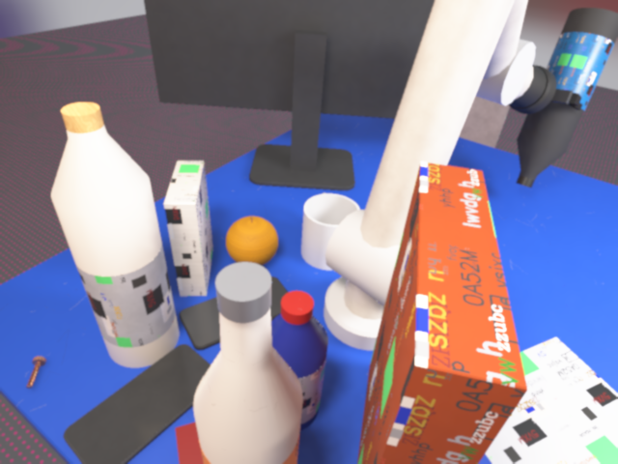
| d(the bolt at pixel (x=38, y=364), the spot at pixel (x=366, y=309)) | 403 millimeters |
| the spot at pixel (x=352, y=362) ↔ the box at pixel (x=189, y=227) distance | 271 millimeters |
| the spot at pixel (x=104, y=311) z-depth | 463 millimeters |
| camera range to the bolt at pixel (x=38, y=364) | 508 millimeters |
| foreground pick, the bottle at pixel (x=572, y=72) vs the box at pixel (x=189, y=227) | the box |
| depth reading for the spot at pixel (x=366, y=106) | 842 millimeters |
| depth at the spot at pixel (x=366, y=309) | 551 millimeters |
